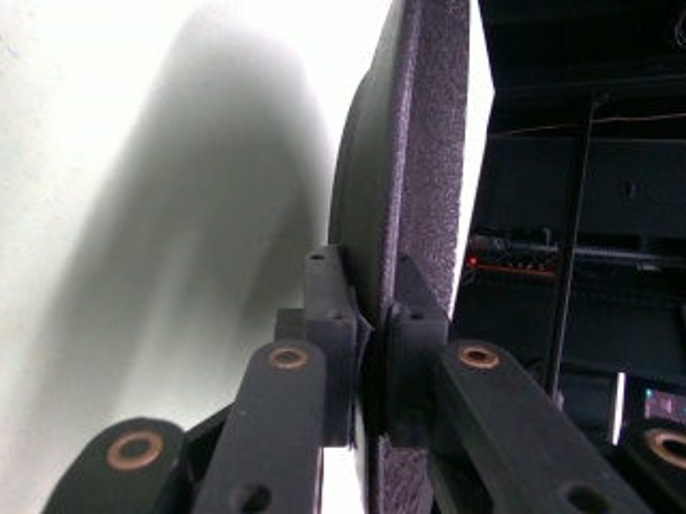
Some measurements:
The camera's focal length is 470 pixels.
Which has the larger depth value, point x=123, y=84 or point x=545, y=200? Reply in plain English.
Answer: Checking point x=123, y=84 against point x=545, y=200, the farther from the camera turns out to be point x=545, y=200.
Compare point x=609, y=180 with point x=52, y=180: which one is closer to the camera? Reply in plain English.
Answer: Comparing point x=609, y=180 and point x=52, y=180, the smaller distance from the camera belongs to point x=52, y=180.
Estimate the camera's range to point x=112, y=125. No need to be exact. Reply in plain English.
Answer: Point x=112, y=125 sits 14 centimetres from the camera.
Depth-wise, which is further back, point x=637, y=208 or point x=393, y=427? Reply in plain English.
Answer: When point x=637, y=208 and point x=393, y=427 are compared by camera distance, the farther is point x=637, y=208.
